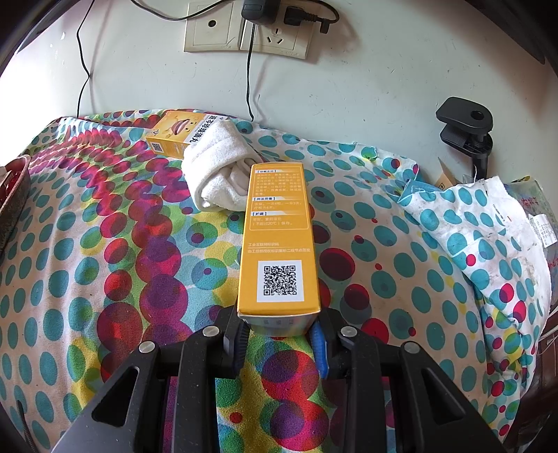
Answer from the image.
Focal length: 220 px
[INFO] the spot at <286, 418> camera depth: 3.3 in
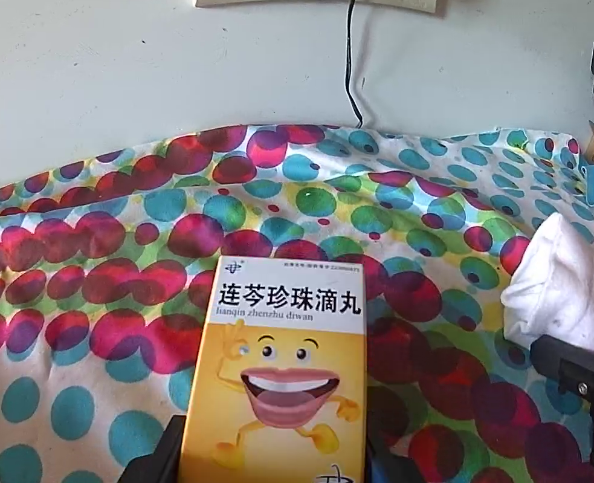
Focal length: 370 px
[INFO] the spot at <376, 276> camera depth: 7.3 in
